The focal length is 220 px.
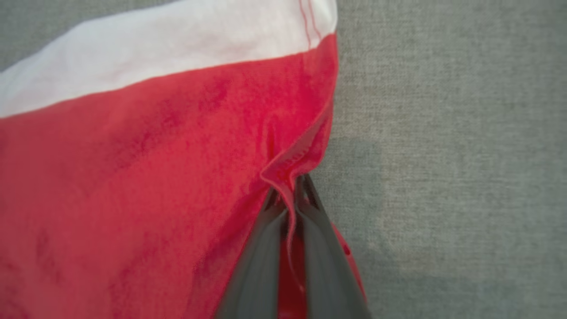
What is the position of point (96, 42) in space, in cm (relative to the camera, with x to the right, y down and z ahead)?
(-7.8, -4.9, 8.7)

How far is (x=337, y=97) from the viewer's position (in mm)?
95

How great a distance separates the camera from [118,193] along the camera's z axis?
0.098 m

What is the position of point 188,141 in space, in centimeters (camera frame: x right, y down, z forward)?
(-4.2, -0.8, 9.5)

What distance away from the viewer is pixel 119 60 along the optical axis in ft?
0.296

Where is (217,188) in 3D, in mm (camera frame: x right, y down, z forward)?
(-28, 13, 93)

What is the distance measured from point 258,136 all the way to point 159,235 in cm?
6.2

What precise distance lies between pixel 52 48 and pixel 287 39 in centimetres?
10.2

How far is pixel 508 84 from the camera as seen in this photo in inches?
3.49

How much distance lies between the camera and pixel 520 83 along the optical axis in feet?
0.289

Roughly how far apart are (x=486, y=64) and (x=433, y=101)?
0.094 ft

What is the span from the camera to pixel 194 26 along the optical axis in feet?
0.286

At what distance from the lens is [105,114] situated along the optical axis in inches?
3.72

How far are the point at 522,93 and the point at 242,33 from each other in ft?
0.398

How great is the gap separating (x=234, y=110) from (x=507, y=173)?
0.119 metres

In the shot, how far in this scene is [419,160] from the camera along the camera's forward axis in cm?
9.2

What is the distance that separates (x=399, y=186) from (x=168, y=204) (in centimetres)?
10.0

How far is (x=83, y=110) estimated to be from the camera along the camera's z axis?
0.317ft
